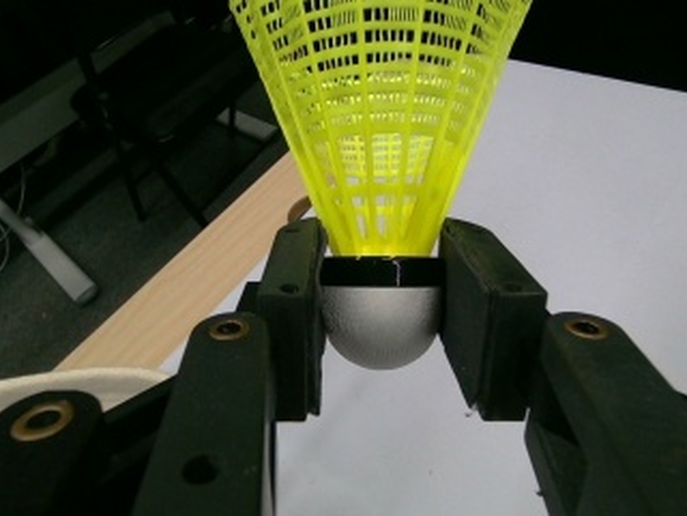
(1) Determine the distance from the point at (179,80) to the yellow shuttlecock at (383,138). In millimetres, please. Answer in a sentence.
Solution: I'd say 1153mm.
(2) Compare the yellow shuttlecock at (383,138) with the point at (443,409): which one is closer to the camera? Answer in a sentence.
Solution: That's the yellow shuttlecock at (383,138).
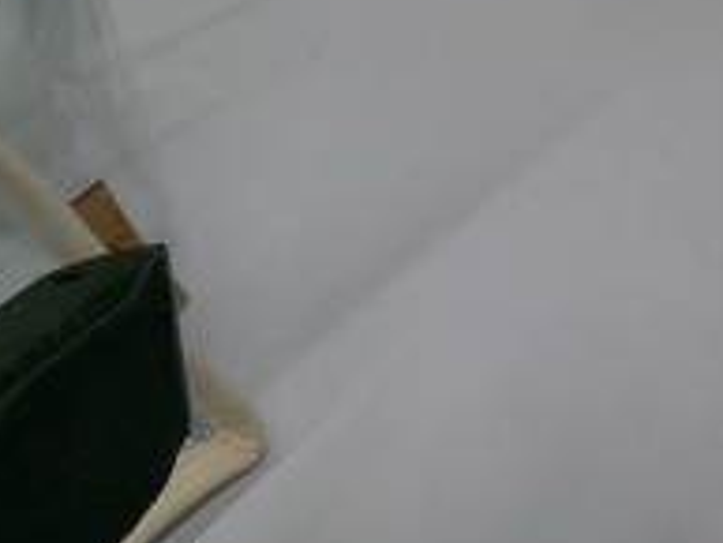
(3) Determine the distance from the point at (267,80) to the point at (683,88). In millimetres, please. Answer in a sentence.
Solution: I'd say 146mm.
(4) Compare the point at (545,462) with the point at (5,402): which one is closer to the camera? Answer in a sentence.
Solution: That's the point at (5,402).
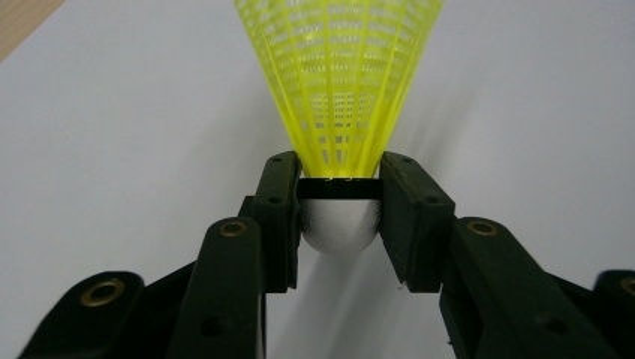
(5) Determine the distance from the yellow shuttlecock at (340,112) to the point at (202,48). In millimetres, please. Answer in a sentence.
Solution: I'd say 138mm.
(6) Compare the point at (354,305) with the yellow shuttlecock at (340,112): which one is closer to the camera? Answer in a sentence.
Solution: That's the yellow shuttlecock at (340,112).
